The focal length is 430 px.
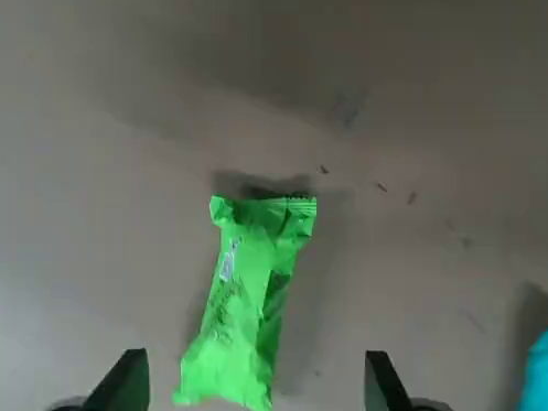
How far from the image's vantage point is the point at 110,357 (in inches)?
10.20

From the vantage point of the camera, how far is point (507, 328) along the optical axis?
249 millimetres

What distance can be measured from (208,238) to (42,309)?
0.111m

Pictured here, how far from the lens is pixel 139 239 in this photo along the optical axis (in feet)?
0.861

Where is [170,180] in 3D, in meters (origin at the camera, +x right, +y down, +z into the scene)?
(-0.063, -0.016, 0.263)

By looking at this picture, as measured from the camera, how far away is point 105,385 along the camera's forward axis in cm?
11.8

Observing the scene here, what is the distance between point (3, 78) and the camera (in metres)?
0.272

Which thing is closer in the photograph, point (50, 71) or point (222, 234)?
point (222, 234)

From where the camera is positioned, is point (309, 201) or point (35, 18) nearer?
point (309, 201)

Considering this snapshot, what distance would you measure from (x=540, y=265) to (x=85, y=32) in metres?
0.315

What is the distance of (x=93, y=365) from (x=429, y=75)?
271 mm

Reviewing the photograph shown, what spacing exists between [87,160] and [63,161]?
0.050ft

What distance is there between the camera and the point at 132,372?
129 millimetres

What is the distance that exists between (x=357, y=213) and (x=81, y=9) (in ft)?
0.709

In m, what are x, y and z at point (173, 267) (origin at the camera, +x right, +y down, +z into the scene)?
(-0.061, 0.038, 0.261)

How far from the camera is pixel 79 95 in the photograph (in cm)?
26.9

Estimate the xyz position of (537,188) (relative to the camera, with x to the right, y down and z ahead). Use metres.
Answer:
(0.159, -0.010, 0.252)

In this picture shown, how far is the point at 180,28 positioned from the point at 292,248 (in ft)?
0.508

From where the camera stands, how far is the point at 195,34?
0.878 feet

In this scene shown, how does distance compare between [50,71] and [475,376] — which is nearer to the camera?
[475,376]

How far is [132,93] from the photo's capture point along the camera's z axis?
10.53 inches
